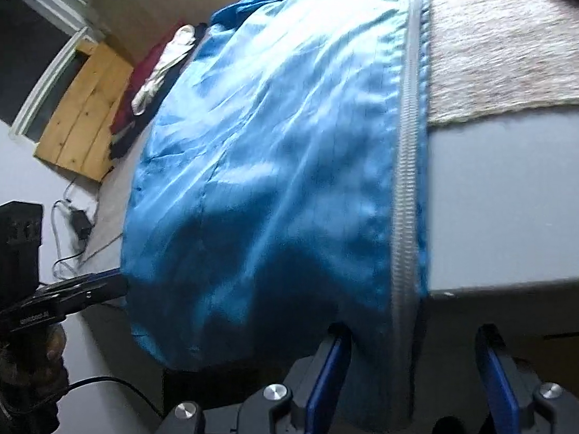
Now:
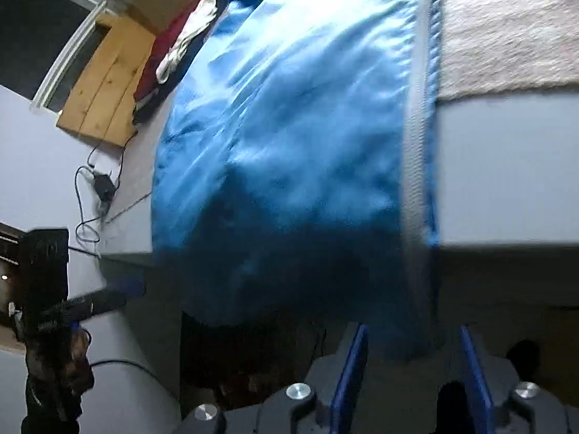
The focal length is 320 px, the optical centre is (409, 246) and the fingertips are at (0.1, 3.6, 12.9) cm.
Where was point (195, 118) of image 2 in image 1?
[175, 140]
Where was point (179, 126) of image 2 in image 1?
[159, 147]
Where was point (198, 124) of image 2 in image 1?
[178, 146]
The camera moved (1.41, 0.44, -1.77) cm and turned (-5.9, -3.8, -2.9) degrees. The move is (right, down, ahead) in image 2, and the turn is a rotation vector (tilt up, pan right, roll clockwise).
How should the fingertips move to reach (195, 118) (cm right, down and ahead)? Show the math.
Same point in image 1: (175, 140)
Lens distortion: too large to triangulate
Depth by eye ≈ 20.1 cm
Right of the camera ≈ -17.3 cm
Down from the camera ≈ -10.4 cm
From the fingertips = (right, down, depth) - fingertips = (-17.3, -10.4, 20.1) - (0.1, 3.6, 12.9) = (-17.4, -14.0, 7.2) cm
Would the fingertips close on that exact spot? no
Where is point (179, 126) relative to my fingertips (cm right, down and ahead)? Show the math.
Same point in image 1: (159, 147)
Lens distortion: too large to triangulate
Depth by eye ≈ 20.3 cm
Right of the camera ≈ -19.3 cm
Down from the camera ≈ -10.1 cm
From the fingertips = (right, down, depth) - fingertips = (-19.3, -10.1, 20.3) - (0.1, 3.6, 12.9) = (-19.4, -13.7, 7.4) cm
Would the fingertips close on that exact spot? no
